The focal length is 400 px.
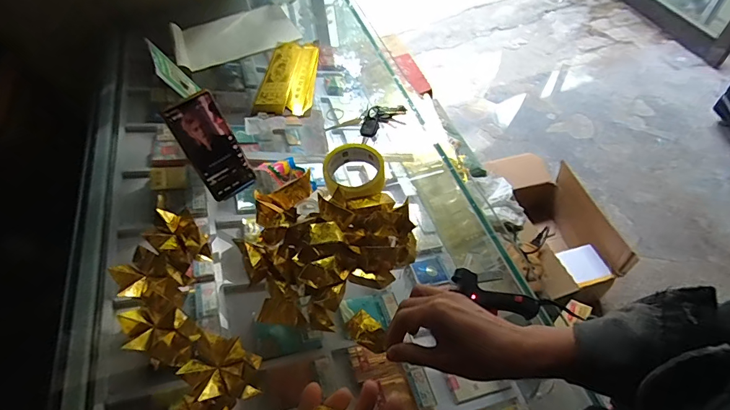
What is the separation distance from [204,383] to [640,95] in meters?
2.070

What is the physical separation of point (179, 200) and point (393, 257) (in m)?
0.394

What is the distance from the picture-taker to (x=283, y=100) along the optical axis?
2.525 ft

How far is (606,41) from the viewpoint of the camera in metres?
2.044

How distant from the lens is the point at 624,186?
1.546 m

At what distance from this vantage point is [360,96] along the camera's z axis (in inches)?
41.14

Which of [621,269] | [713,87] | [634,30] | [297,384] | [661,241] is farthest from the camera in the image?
[634,30]

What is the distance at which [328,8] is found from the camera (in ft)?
3.843

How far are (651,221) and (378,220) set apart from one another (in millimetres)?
1369

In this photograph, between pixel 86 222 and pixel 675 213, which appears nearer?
pixel 86 222

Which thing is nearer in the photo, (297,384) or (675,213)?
(297,384)

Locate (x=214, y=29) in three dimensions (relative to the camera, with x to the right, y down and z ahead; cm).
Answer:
(-35.0, -40.9, 93.2)

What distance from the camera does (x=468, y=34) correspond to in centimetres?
221.0

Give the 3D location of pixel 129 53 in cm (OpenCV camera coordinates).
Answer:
(-55.1, -35.4, 93.6)

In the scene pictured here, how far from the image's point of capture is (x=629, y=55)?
1.953 meters

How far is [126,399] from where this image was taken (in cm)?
50.3

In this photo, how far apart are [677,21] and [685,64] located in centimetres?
27.3

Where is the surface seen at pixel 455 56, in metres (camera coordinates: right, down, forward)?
(0.468, -0.765, 2.065)

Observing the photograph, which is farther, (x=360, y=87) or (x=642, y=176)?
(x=642, y=176)

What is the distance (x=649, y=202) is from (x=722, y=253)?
0.900 feet

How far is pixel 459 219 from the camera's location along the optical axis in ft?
2.709

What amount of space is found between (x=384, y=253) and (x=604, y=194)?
1.330m

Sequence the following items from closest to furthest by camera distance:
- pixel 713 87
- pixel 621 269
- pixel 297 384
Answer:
pixel 297 384
pixel 621 269
pixel 713 87
